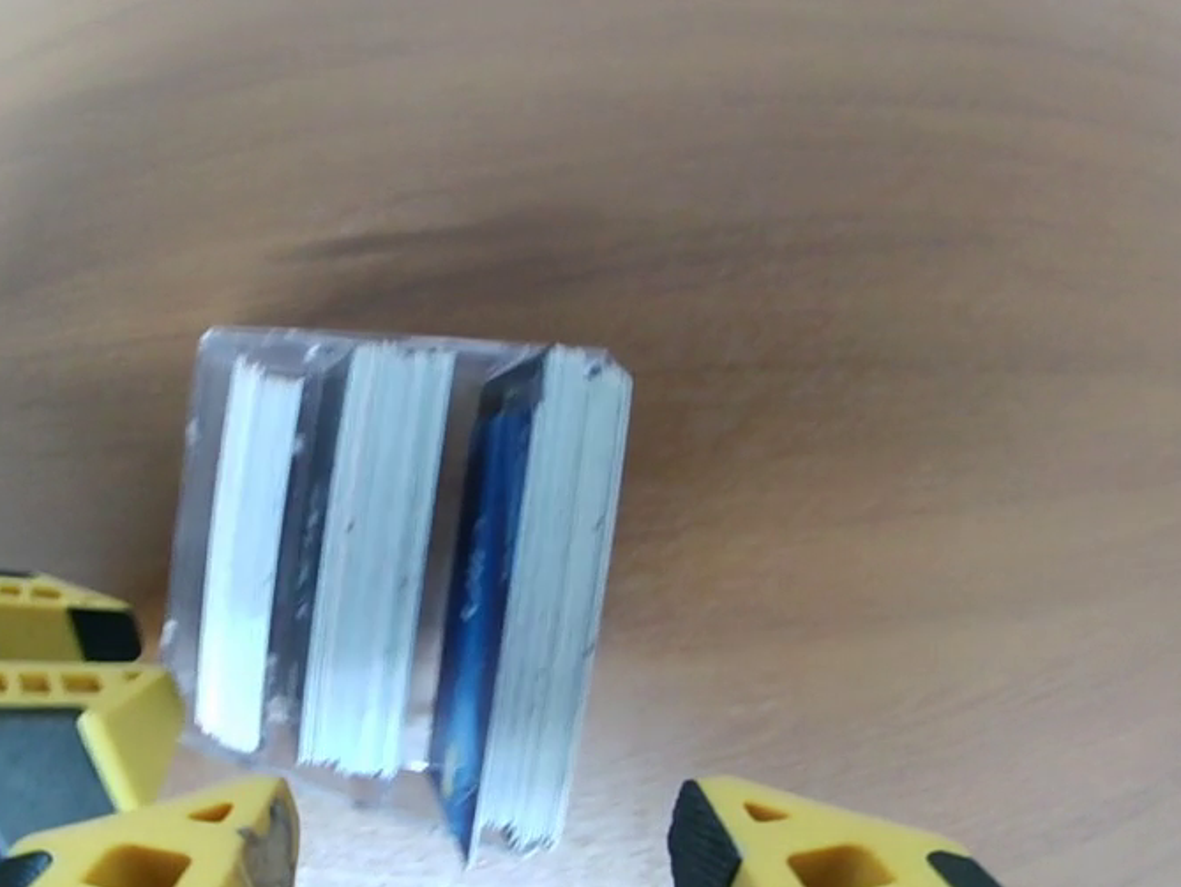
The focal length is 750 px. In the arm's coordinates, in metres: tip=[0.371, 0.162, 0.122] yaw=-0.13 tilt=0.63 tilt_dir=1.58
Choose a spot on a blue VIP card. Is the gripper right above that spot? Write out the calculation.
Blue VIP card: at (496, 465)
Going straight down, the gripper lands at: (547, 717)
Offset right in the image ≈ -0.010 m
Offset up in the image ≈ 0.047 m
Image right, in the arm's axes = (cos(yaw), sin(yaw)) = (cos(-0.13), sin(-0.13)) = (0.992, -0.130)
Image up, in the arm's axes = (-sin(yaw), cos(yaw)) = (0.130, 0.992)
Move = offset right * image right + offset up * image up = -0.010 * (0.992, -0.130) + 0.047 * (0.130, 0.992) = (-0.004, 0.048) m
Goal = tip + move = (0.371, 0.162) + (-0.004, 0.048) = (0.367, 0.210) m
Distance to move = sqrt((-0.004)^2 + 0.048^2) = 0.048 m
Lined up (within 0.02 m)? 0.048 >= 0.02, so no
